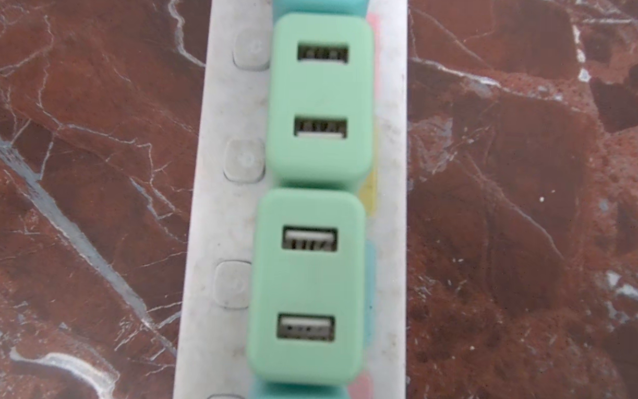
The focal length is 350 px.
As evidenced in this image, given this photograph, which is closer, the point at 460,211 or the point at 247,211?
the point at 247,211

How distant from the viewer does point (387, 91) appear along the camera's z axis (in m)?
0.140

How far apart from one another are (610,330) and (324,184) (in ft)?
0.498

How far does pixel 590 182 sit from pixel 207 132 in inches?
6.67

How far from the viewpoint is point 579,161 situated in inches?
6.77

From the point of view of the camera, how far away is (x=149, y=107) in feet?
0.537

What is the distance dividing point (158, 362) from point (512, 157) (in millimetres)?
177

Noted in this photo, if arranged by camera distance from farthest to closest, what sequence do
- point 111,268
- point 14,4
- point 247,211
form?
point 14,4 → point 111,268 → point 247,211

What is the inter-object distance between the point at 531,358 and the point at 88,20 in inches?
9.79

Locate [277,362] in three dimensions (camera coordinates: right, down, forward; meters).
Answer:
(-0.009, 0.032, 0.072)

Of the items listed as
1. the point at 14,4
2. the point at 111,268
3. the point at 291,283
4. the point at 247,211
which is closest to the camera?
the point at 291,283

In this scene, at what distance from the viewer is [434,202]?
0.534ft

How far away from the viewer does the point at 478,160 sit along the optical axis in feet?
0.554

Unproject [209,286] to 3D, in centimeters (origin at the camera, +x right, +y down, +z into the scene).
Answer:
(-3.8, 2.8, 11.6)

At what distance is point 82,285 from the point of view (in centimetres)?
14.3

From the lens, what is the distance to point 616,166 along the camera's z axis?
0.173 m

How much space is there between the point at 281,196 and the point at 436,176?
0.346 feet

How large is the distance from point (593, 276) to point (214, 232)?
162 mm

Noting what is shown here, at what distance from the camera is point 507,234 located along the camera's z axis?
162 mm

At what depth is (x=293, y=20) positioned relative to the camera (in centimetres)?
9.2

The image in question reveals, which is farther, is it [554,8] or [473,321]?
[554,8]

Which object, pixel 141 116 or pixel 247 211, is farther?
pixel 141 116

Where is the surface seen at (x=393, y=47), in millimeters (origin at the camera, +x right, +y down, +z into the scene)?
(28, -54, 145)
